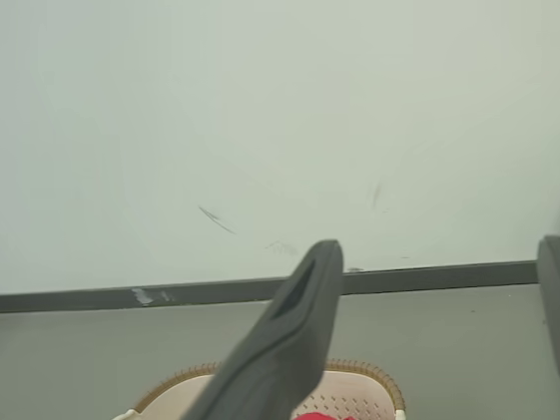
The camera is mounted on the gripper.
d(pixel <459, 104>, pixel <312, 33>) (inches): 7.3
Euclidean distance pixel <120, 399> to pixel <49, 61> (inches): 18.8
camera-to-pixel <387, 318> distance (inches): 29.1
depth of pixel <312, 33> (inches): 22.6
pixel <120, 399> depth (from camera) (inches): 31.2
